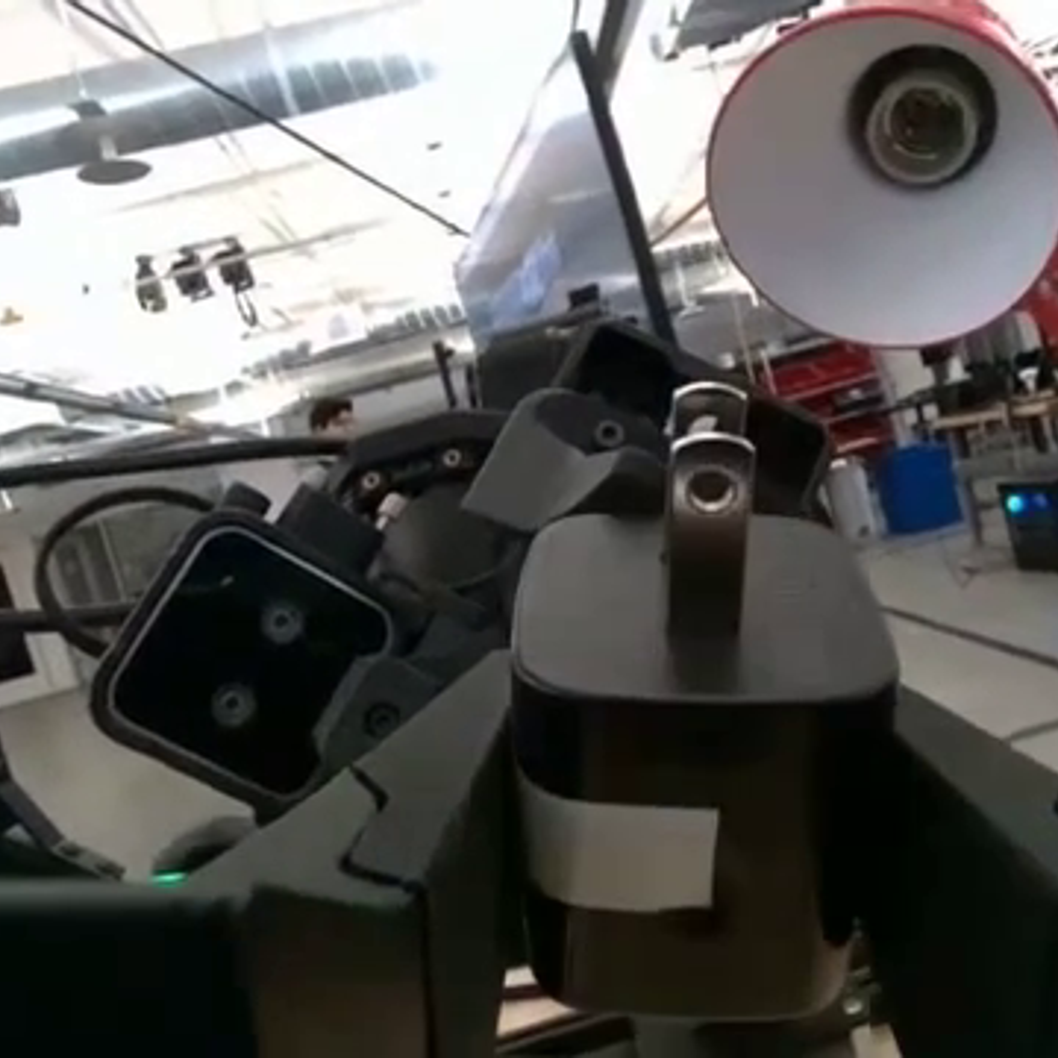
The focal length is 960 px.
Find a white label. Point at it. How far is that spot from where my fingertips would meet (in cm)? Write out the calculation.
Where the fingertips would meet: at (682, 697), depth ≈ 10.9 cm
White label: at (624, 856), depth ≈ 8.1 cm
Forward = object depth − fingertip depth = 8.1 − 10.9 = -2.8 cm
Right of the fingertips ≈ -0.8 cm
Down from the fingertips ≈ 0.9 cm
Straight-line distance = √(forward² + right² + down²) = √((-2.8)² + (-0.8)² + 0.9²) = 3.0 cm
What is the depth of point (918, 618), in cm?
468.9
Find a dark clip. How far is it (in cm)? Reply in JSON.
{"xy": [715, 456], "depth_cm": 8.4}
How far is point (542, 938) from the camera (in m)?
0.086
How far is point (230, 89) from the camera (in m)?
3.410
